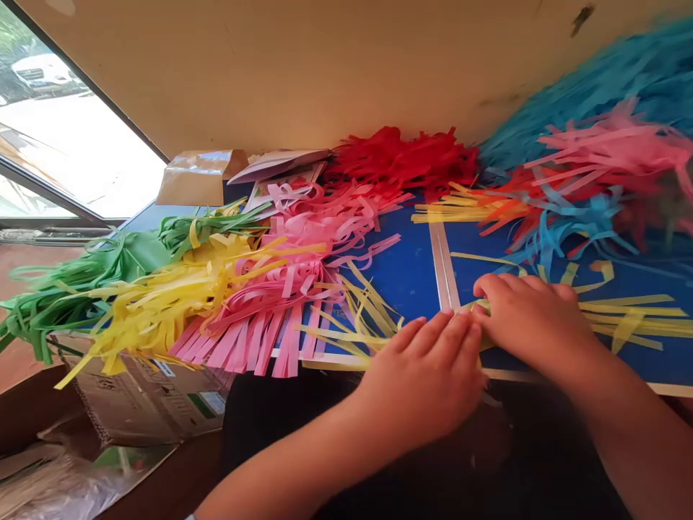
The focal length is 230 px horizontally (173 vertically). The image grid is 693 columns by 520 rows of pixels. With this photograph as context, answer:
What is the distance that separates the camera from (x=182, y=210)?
0.478m

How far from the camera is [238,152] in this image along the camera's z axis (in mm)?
498

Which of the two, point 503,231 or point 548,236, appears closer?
point 548,236

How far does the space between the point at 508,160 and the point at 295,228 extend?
1.249 feet

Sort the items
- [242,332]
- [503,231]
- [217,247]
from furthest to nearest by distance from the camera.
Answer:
[217,247]
[503,231]
[242,332]

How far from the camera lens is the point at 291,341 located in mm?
253

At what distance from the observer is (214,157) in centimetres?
48.1

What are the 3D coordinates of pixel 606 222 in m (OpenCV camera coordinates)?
(0.296, -0.057, 0.252)

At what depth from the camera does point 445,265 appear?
301mm

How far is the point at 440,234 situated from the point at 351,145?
0.391m

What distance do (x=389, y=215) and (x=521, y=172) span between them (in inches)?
8.48

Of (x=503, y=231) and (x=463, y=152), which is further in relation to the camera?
(x=463, y=152)

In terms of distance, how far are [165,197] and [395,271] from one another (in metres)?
0.532

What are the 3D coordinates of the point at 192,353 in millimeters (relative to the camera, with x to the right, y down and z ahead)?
(-173, 140, 261)

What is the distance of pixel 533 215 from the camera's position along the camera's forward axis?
30.3 cm

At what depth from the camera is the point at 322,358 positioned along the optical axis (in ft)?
0.787

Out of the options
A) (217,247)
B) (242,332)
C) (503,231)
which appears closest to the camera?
(242,332)

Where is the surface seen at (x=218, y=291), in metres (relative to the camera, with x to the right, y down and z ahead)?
(-0.152, 0.050, 0.275)

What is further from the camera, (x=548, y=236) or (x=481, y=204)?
(x=481, y=204)

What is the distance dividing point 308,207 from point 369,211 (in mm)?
103

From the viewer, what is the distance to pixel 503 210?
0.317 metres

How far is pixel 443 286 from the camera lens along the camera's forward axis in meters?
0.280

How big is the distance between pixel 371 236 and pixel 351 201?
90 mm
